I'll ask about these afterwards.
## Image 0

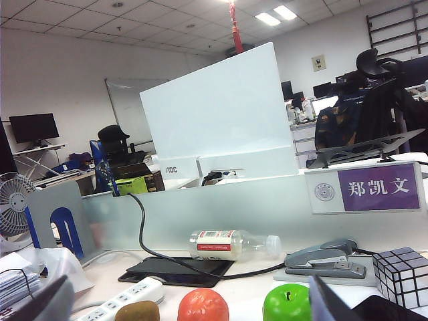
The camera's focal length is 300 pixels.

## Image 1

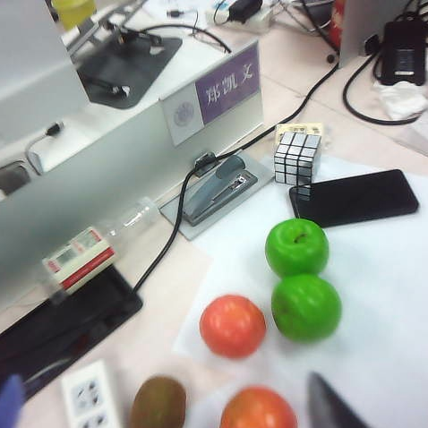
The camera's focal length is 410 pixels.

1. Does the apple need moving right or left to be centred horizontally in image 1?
left
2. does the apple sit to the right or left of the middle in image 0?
right
